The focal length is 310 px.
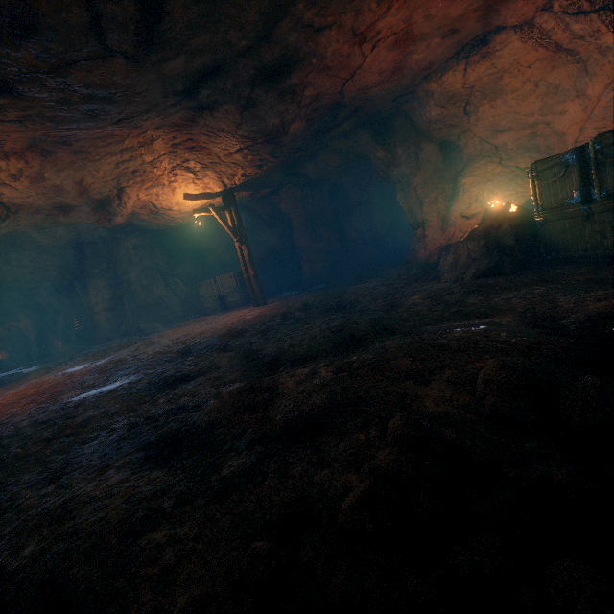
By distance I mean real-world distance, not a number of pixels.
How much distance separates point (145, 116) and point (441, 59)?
7.22 m

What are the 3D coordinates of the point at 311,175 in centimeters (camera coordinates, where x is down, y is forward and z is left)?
(-579, 1348, -19)

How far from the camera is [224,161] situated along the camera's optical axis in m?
9.64

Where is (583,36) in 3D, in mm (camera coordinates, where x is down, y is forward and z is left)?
(-5498, 6250, -5635)

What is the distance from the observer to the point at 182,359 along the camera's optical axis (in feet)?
21.2

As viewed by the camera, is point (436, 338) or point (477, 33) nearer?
point (436, 338)

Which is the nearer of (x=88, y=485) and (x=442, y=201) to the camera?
(x=88, y=485)

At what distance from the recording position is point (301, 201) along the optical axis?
14867 mm

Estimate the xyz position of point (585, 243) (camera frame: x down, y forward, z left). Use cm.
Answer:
(-103, 496, -451)

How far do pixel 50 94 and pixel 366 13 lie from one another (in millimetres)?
5181

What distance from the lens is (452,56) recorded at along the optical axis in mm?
7660

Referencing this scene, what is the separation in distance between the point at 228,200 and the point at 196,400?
10.2 metres

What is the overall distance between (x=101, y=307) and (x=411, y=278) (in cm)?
1574

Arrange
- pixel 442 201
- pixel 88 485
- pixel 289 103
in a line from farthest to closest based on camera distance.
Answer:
1. pixel 442 201
2. pixel 289 103
3. pixel 88 485

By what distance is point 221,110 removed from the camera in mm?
6832

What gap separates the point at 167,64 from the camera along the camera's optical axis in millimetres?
4922

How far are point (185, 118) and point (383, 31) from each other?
468cm

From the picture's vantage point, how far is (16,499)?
7.88 ft

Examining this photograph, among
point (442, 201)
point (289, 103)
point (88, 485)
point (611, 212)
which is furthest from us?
point (442, 201)

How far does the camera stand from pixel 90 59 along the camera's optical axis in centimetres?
409

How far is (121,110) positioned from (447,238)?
959 centimetres

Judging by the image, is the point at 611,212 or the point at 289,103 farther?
the point at 289,103

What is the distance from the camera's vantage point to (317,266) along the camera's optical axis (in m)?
15.3
